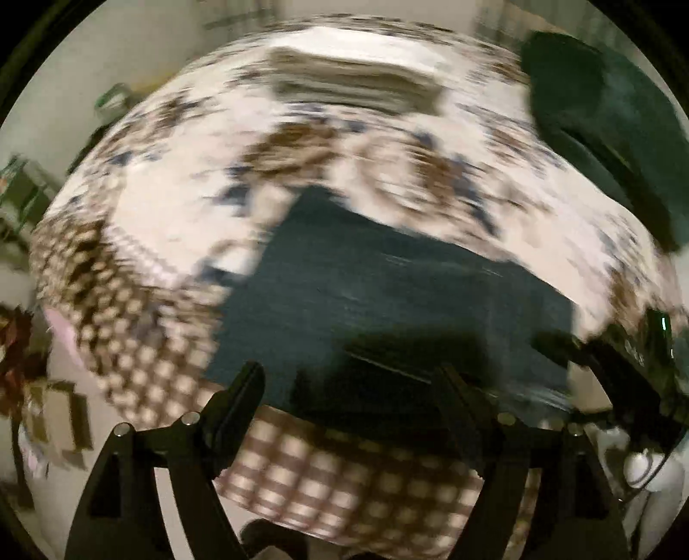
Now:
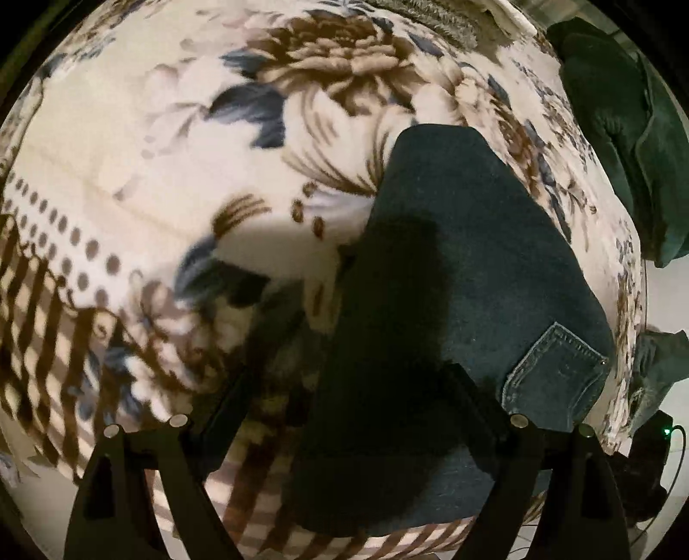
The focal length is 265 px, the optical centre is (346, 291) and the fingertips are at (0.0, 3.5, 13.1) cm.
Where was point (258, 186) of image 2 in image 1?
[235, 235]
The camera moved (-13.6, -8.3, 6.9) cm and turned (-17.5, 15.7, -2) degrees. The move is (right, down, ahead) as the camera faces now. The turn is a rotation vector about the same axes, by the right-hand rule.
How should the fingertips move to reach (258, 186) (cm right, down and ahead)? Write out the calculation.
Match in image 1: (235, 235)
Lens distortion: too large to triangulate
Depth: about 12.3 cm
Right of the camera: about -4.5 cm
Down from the camera: about -5.4 cm
From the fingertips = (right, down, depth) - fingertips = (-4.5, -5.4, 12.3) - (0.0, 3.5, 13.1) = (-4.5, -8.9, -0.8) cm
If I closed now, would that point be between the fingertips? no
